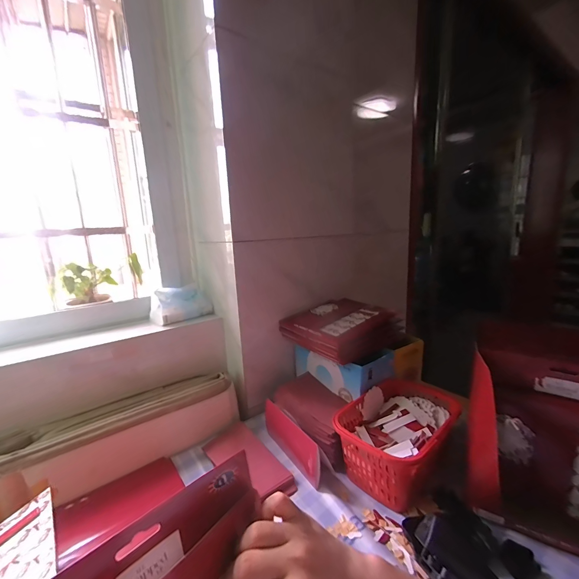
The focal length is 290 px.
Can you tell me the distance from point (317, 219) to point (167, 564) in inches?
28.81

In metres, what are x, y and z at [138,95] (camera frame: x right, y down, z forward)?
(-0.348, -0.448, 0.671)

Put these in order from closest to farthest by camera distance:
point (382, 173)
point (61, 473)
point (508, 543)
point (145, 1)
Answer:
point (508, 543) < point (61, 473) < point (145, 1) < point (382, 173)

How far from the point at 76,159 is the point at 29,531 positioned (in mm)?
910

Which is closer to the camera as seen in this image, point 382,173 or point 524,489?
point 524,489

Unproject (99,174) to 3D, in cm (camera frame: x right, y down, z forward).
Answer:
(-59.7, -36.3, 91.3)

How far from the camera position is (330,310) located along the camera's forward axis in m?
0.727

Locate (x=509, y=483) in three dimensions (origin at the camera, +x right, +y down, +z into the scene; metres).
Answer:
(0.326, 0.287, 0.431)

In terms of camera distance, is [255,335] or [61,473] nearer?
[61,473]

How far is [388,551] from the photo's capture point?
0.385 metres

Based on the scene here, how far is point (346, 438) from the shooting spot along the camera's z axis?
460 mm

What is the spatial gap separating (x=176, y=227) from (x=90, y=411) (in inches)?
17.88

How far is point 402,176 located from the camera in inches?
44.11

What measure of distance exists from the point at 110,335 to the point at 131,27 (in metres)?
0.689

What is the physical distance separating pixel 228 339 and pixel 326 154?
546 millimetres

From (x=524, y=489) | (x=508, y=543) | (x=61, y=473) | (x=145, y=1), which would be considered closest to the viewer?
(x=508, y=543)

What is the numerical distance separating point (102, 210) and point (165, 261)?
38.8 centimetres

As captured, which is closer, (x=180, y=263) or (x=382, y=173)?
(x=180, y=263)

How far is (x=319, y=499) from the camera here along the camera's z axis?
468 mm

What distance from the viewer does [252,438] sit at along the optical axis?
59.4cm

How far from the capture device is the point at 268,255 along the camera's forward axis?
2.163 feet

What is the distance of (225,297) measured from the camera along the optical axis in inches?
27.17

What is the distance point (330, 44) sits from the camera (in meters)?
0.702
